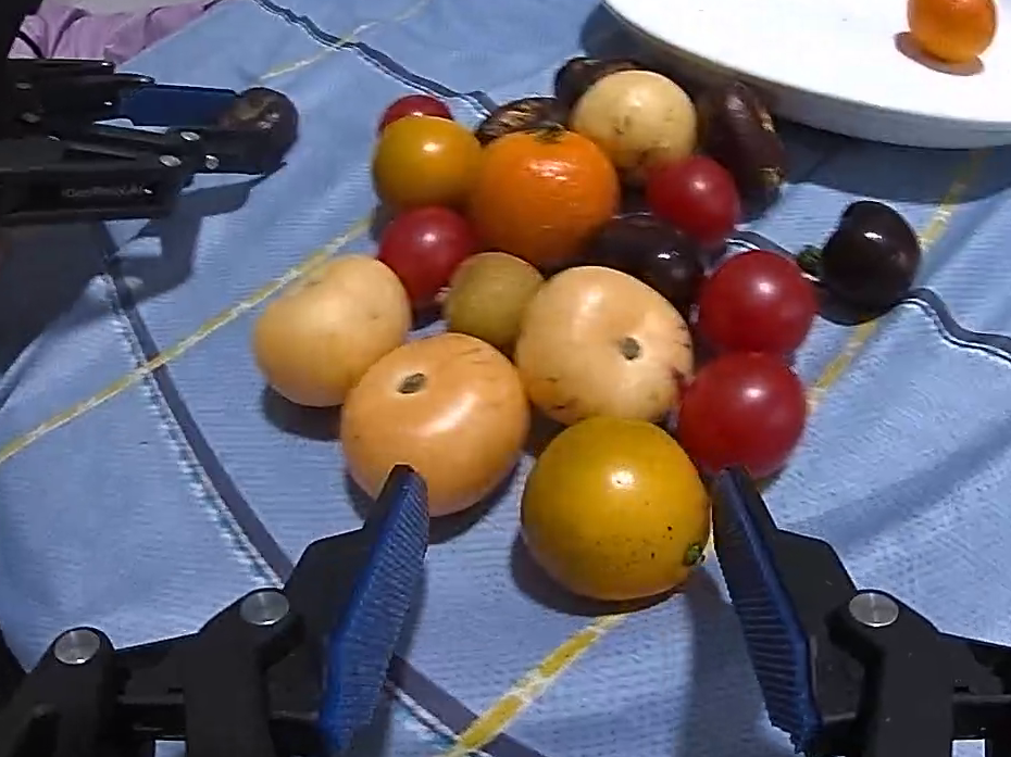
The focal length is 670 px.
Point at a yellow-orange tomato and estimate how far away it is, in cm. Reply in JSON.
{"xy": [615, 512], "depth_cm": 11.6}
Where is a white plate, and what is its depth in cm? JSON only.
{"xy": [765, 7], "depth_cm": 32.0}
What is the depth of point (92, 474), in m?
0.15
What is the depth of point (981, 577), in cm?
12.3
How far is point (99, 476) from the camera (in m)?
0.15
